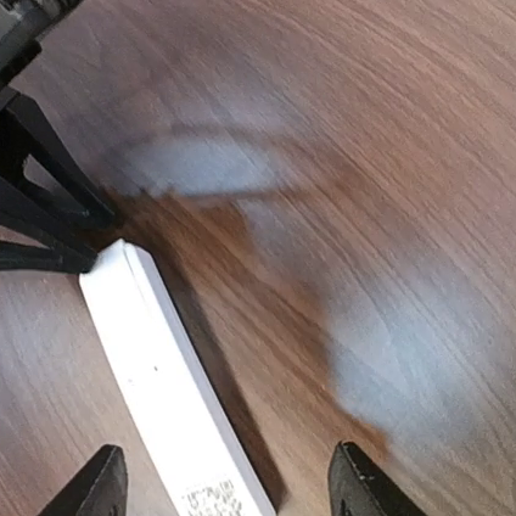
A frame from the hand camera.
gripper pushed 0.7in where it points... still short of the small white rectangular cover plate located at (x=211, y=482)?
Yes
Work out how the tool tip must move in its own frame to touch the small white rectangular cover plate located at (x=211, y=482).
Left by 0.2in / down by 2.6in / forward by 1.5in
